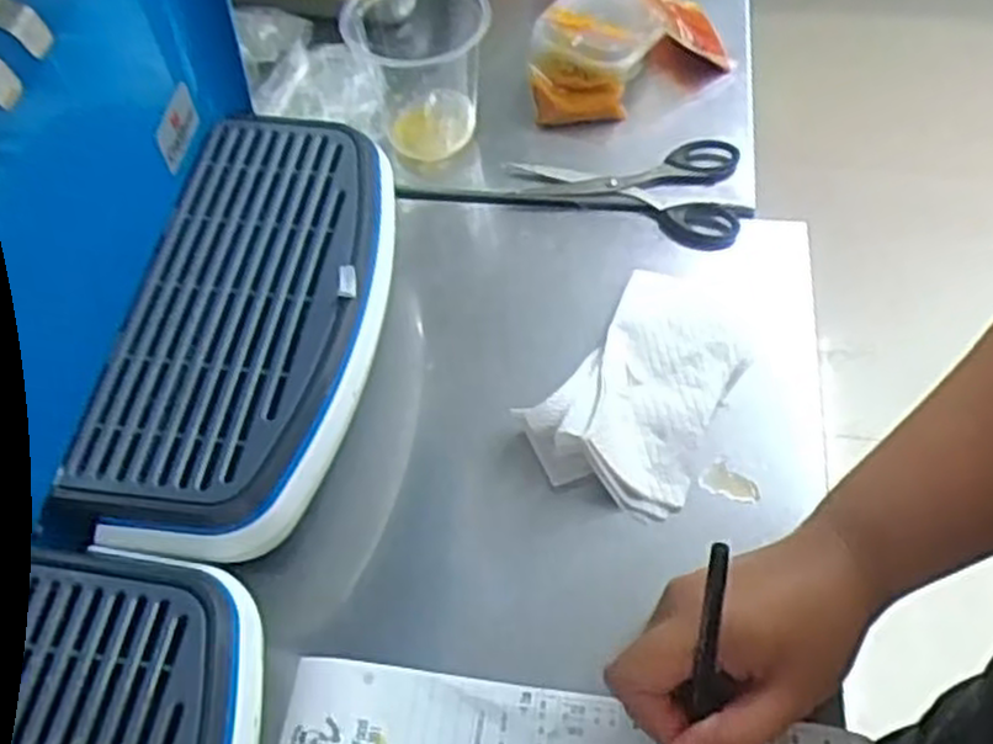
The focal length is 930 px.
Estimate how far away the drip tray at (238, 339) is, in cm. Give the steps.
Edges: (345, 126), (157, 553)
Physical span across the view ≈ 24.3 cm
Span in pixels = √((345 − 157)² + (553 − 126)²) = 467 px
Depth = focal length × physical span / span in pixels = 930 × 24.3 / 467 = 48.4 cm
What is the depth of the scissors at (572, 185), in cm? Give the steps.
Edges: (505, 166), (737, 166)
Physical span across the view ≈ 15.3 cm
Span in pixels = 737 − 505 = 232 px
Depth = focal length × physical span / span in pixels = 930 × 15.3 / 232 = 61.3 cm
